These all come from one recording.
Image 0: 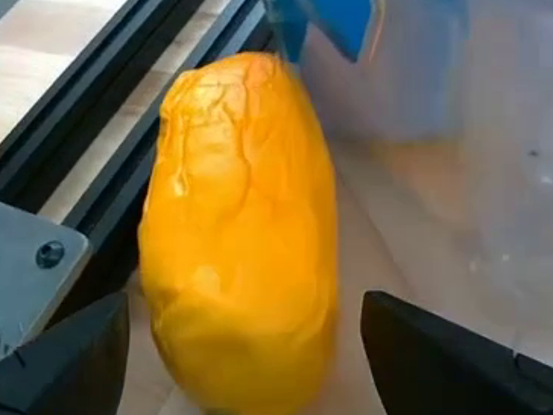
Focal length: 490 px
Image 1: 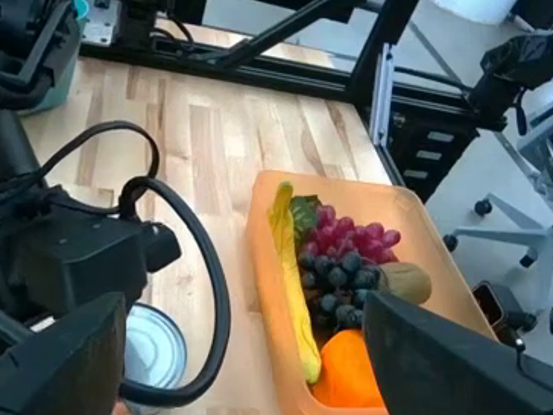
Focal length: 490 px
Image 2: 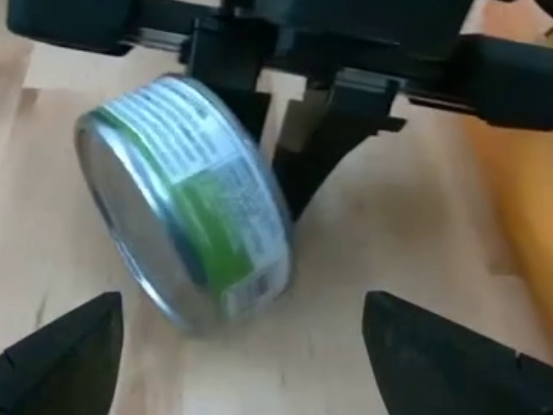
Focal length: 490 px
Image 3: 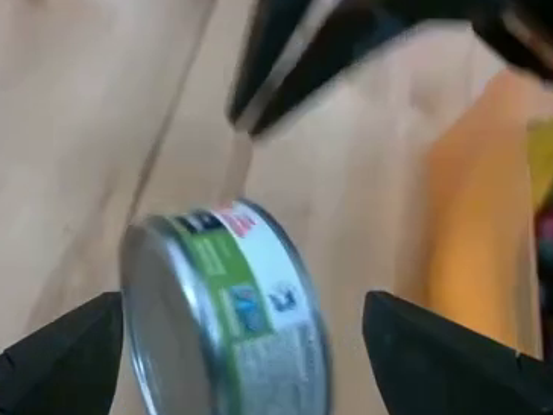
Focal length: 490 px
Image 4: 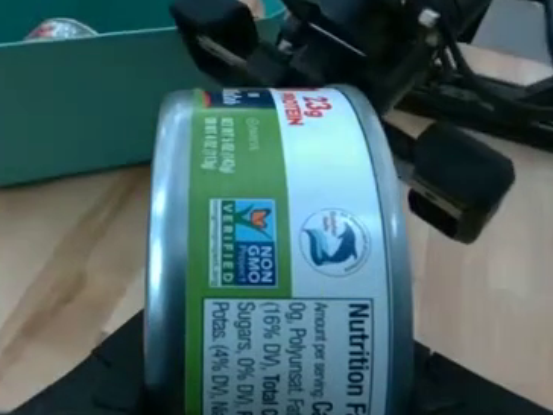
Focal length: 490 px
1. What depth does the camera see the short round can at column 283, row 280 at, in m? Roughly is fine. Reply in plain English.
The short round can at column 283, row 280 is at a depth of 0.06 metres.
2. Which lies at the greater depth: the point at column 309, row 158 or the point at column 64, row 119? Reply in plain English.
Given the point at column 309, row 158 and the point at column 64, row 119, the farther one from the lens is the point at column 64, row 119.
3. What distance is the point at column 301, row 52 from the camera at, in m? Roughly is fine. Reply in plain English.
The camera is separated from the point at column 301, row 52 by 0.24 metres.
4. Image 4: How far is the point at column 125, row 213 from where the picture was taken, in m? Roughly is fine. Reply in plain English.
The distance from the camera to the point at column 125, row 213 is 0.34 metres.
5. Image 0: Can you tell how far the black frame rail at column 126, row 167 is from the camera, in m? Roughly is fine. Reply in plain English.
The photo places the black frame rail at column 126, row 167 at a depth of 0.16 metres.
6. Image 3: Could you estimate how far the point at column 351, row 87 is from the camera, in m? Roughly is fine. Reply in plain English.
The point at column 351, row 87 lies at roughly 0.30 metres from the camera.
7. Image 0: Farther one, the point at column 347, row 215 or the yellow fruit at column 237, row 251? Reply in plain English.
Of the pair the point at column 347, row 215 and the yellow fruit at column 237, row 251, the one farther out is the point at column 347, row 215.
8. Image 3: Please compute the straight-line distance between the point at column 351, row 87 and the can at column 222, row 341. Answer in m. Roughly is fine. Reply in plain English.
The straight-line distance between the point at column 351, row 87 and the can at column 222, row 341 is 0.22 metres.
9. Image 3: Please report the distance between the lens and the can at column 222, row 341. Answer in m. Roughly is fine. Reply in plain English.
Relative to the camera, the can at column 222, row 341 sits at a depth of 0.11 metres.
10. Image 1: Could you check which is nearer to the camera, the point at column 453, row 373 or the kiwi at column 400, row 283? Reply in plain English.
When the point at column 453, row 373 and the kiwi at column 400, row 283 are compared by distance to the camera, the closer is the point at column 453, row 373.
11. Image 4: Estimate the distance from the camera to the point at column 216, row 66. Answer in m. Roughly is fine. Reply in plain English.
From the lens, the point at column 216, row 66 is about 0.29 metres away.
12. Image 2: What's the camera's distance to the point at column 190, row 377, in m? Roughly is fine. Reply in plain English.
Looking through the camera, the point at column 190, row 377 is about 0.18 metres away.
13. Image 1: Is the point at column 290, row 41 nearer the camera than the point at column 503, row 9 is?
Yep.
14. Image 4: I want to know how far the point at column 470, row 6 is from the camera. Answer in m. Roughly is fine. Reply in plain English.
The depth of the point at column 470, row 6 is 0.25 metres.
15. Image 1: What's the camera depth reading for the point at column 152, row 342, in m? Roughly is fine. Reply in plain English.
The point at column 152, row 342 has a depth from the camera of 0.36 metres.
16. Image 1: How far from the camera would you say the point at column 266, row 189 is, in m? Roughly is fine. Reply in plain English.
In camera coordinates, the point at column 266, row 189 has a depth of 0.49 metres.
